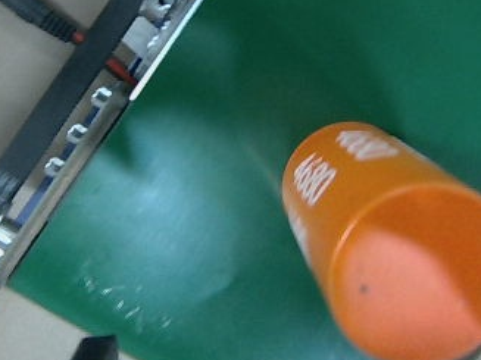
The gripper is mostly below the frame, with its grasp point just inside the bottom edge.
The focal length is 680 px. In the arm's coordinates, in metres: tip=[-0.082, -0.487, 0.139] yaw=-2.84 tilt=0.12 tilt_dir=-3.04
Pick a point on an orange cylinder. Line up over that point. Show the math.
Orange cylinder: pixel (414, 257)
Going straight down, the gripper lands at: (282, 243)
Offset right in the picture ≈ 0.025 m
Offset up in the picture ≈ 0.019 m, after correcting for the viewing angle (in raw pixels, the point is below the landing spot)
Picture right, in the arm's axes = (cos(yaw), sin(yaw)) = (cos(-2.84), sin(-2.84)) = (-0.955, -0.297)
Picture up, in the arm's axes = (-sin(yaw), cos(yaw)) = (0.297, -0.955)
Move = offset right × picture right + offset up × picture up = 0.025 × (-0.955, -0.297) + 0.019 × (0.297, -0.955) = (-0.018, -0.026) m
Goal = tip + move = (-0.082, -0.487) + (-0.018, -0.026) = (-0.100, -0.513) m
Distance to move = √((-0.018)² + (-0.026)²) = 0.032 m
Lined up before moving (within 0.02 m)? 0.032 ≥ 0.02, so no
